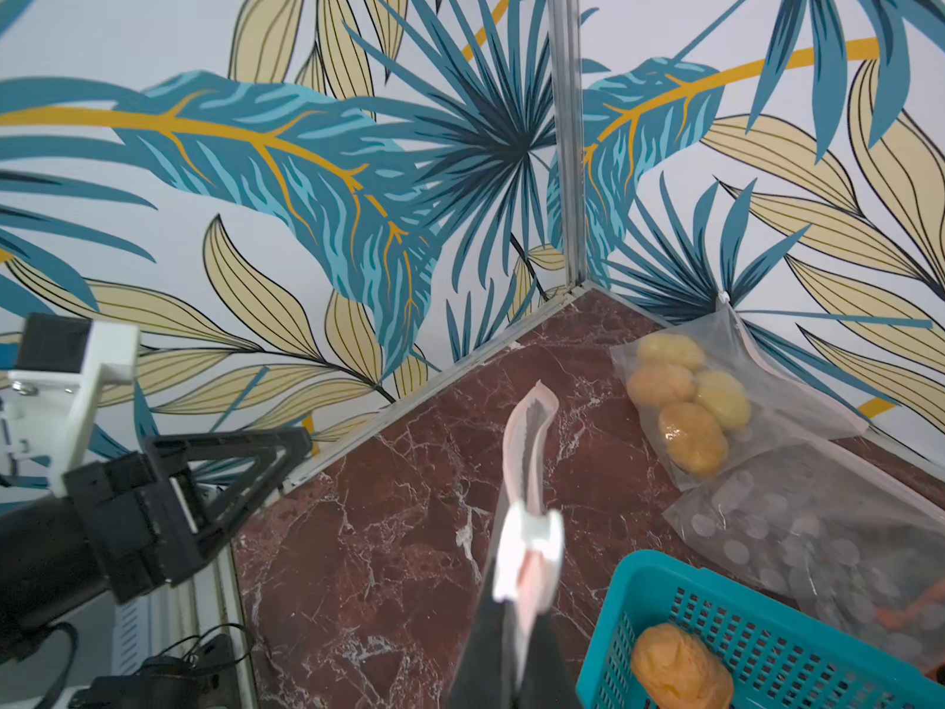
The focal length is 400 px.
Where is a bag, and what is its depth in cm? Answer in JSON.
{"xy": [791, 415], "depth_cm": 47.6}
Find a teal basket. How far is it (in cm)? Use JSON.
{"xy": [795, 663], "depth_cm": 30.8}
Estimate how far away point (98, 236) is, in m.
0.40
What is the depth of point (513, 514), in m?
0.09
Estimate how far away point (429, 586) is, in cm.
46.0
